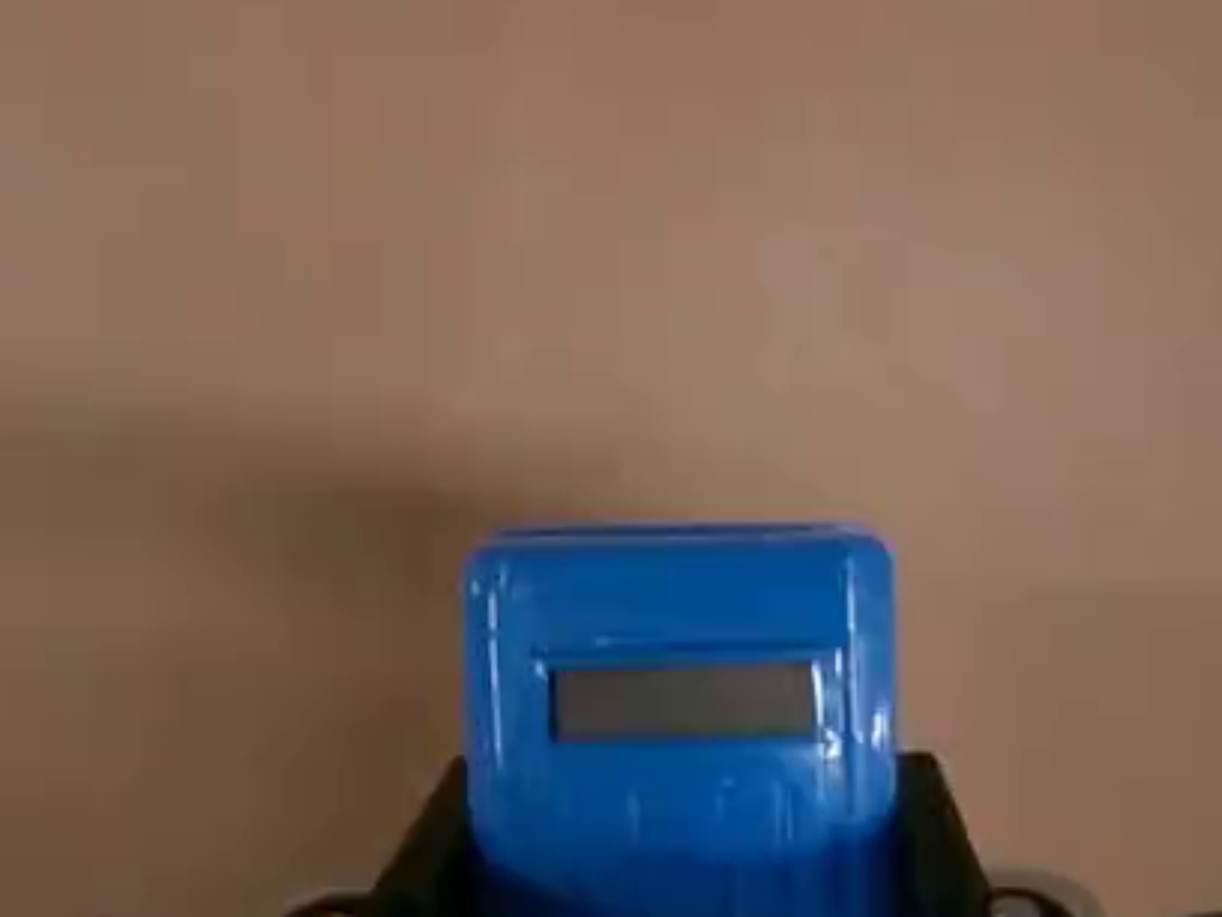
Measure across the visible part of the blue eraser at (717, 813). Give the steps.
True size ≈ 4.8 cm
Edges: (471, 817), (893, 811)
Size in pixels = √((893 - 471)² + (817 - 811)²) = 422 px
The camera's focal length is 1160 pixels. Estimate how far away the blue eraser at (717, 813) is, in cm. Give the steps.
Depth = focal length × true size / size in pixels = 1160 × 4.8 / 422 = 13.2 cm
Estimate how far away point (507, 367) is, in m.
0.302
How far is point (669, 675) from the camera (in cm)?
13.2
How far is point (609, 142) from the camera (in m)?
0.305
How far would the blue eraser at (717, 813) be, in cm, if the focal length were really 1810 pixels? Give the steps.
Depth = focal length × true size / size in pixels = 1810 × 4.8 / 422 = 20.6 cm
